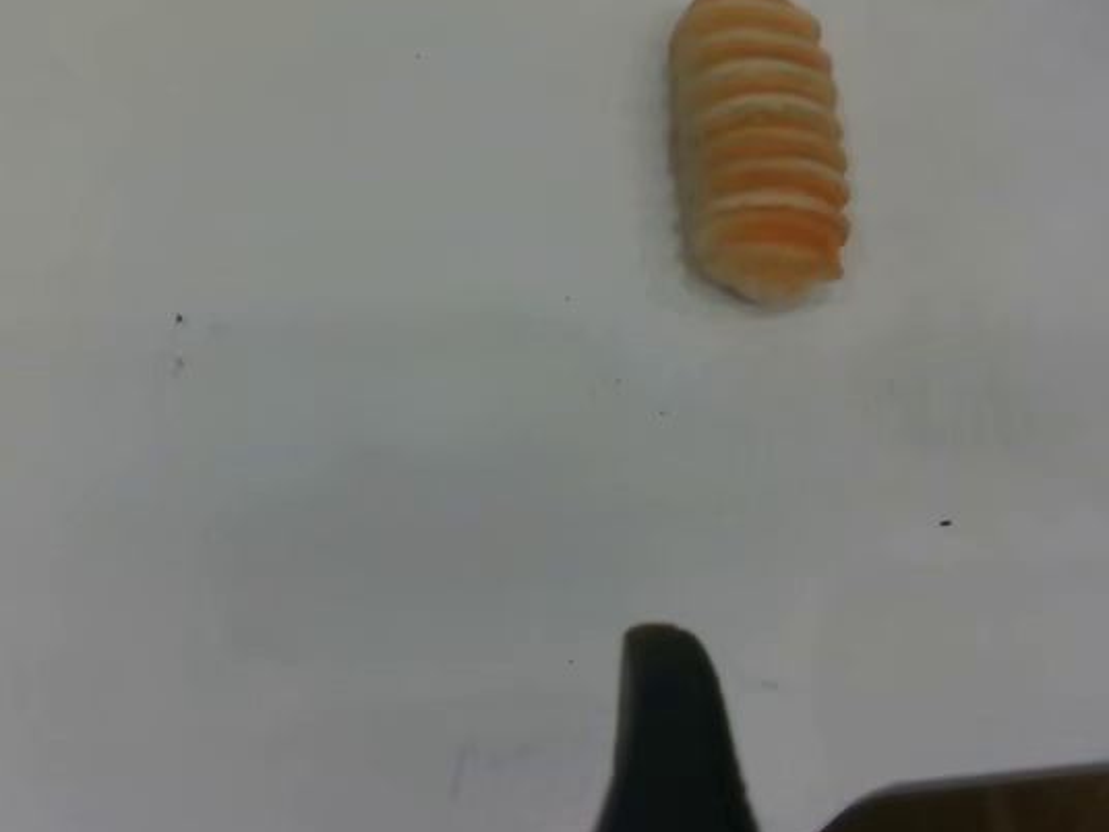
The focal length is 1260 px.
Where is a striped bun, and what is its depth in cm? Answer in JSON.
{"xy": [758, 133], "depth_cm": 48.7}
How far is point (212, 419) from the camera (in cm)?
48.1
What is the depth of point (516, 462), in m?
0.47
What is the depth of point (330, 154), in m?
0.54
